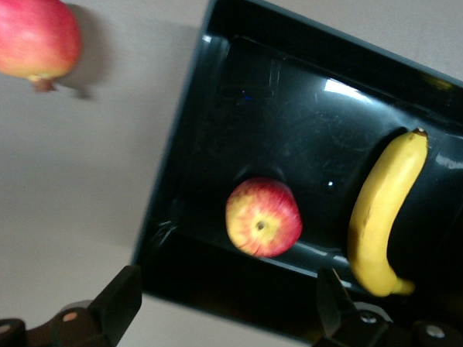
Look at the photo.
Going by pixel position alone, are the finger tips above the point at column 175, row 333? Yes.
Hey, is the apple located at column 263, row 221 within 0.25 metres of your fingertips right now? yes
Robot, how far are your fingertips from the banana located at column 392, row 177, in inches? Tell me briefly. The banana located at column 392, row 177 lies roughly 7.8 inches from the fingertips.
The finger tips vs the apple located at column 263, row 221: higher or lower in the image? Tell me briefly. The finger tips are lower in the image.
